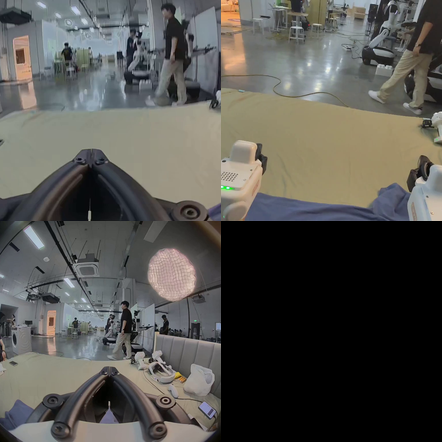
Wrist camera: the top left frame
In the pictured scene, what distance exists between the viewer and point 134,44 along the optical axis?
3.747 meters

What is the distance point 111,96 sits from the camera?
308.6 centimetres

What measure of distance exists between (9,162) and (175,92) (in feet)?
8.766

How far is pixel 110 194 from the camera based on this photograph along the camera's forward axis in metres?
0.076

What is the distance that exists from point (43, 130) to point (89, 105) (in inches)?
73.41

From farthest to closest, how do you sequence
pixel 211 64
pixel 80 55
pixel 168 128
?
pixel 80 55 → pixel 211 64 → pixel 168 128

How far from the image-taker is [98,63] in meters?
6.312

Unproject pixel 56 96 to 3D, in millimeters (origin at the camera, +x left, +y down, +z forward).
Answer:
(1305, -331, 3309)

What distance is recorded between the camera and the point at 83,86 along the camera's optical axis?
412.7 centimetres

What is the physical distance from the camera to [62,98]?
3100 millimetres

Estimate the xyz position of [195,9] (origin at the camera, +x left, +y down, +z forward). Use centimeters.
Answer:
(-410.6, -439.5, 484.5)

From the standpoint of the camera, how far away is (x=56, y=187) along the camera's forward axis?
66 millimetres

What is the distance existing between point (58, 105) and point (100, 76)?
9.762 ft

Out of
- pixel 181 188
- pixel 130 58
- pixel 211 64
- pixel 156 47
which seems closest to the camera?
pixel 181 188

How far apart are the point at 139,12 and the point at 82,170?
7500 mm

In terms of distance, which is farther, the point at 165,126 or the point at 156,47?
the point at 156,47

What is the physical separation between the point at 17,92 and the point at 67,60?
2832mm

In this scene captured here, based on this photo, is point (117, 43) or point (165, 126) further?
point (117, 43)

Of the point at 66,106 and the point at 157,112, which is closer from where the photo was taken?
the point at 157,112

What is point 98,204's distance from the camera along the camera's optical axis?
0.297 ft

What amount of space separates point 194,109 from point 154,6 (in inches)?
226.96

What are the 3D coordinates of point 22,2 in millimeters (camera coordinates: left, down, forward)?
(3990, -4961, 4527)

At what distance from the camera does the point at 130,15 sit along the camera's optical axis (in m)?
5.844
